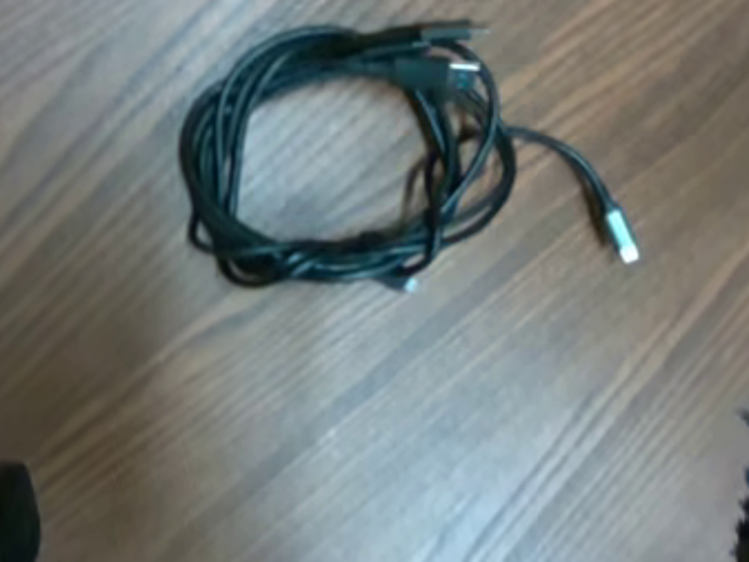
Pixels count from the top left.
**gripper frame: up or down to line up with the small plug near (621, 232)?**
down

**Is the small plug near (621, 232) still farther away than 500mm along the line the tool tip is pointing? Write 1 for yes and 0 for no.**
0

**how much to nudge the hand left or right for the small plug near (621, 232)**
right 116mm

